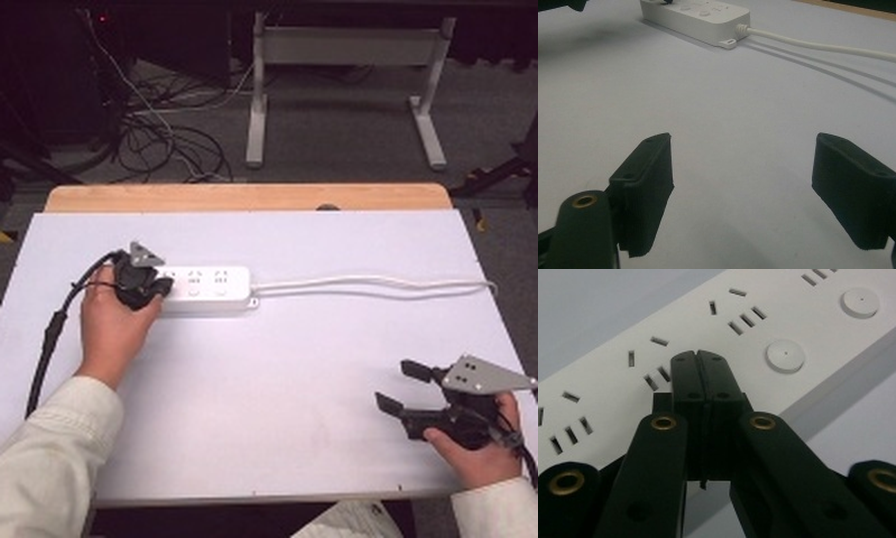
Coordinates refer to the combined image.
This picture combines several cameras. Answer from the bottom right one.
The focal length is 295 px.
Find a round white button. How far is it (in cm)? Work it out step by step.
Pixel: (784, 356)
Edge pixels: (766, 356), (804, 356)
Apparent size = 804 - 766 = 38 px
True size ~ 1.5 cm
Depth = focal length * true size / apparent size = 295 * 1.5 / 38 = 11.6 cm
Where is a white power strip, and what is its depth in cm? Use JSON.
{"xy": [740, 332], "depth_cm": 12.2}
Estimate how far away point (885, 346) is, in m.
0.138
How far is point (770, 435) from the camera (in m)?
0.073
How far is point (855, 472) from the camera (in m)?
0.063
